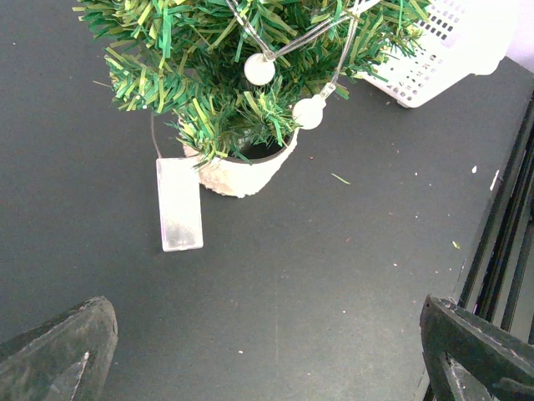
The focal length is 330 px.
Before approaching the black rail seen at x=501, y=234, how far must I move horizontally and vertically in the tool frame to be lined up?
You'd move 27.4 cm right and 13.0 cm down.

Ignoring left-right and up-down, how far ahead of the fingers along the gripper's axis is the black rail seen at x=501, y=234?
Looks like 26.6 cm.

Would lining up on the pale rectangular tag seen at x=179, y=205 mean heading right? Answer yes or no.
no

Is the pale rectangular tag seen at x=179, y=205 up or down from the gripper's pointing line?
It's down in the gripper's frame.

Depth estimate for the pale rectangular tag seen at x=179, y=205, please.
27.7 cm, roughly.

